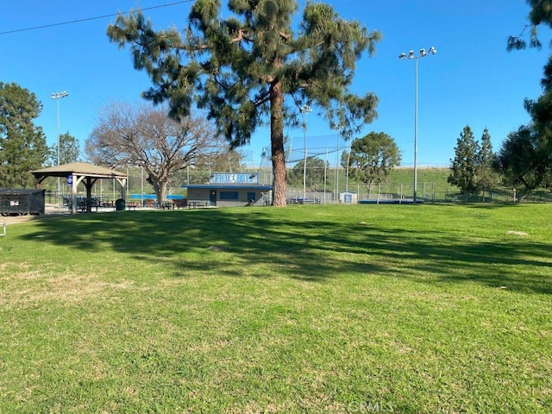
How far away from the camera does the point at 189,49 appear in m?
18.0

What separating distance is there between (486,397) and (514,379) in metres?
0.34

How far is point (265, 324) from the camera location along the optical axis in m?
3.65

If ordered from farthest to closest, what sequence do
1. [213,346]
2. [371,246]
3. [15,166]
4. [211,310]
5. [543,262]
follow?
[15,166], [371,246], [543,262], [211,310], [213,346]

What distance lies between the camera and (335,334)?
3.41 metres

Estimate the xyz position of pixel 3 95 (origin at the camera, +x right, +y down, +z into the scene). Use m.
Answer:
(-29.38, -12.02, 43.19)

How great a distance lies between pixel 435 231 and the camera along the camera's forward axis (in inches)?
434

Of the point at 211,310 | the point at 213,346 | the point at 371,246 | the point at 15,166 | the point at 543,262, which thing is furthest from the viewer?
the point at 15,166

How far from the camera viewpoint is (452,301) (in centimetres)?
430

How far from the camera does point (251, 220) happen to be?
44.7 feet

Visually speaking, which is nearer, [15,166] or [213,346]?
[213,346]

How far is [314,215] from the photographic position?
1570 centimetres

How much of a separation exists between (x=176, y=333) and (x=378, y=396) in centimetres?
180

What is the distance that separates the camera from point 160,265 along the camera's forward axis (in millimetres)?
6457

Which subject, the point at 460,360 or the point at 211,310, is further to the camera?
the point at 211,310

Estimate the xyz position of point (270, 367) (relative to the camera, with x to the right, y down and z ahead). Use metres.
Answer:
(-0.04, 1.13, 2.82)

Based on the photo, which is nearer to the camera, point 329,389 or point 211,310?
point 329,389

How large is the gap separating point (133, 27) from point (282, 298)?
1693 cm

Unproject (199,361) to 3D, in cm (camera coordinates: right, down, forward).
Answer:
(-56, 113, 293)

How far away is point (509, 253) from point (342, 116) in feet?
44.5

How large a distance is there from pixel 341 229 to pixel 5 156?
4334cm

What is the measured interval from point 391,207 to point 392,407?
1883 centimetres

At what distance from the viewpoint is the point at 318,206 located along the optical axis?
20.7m
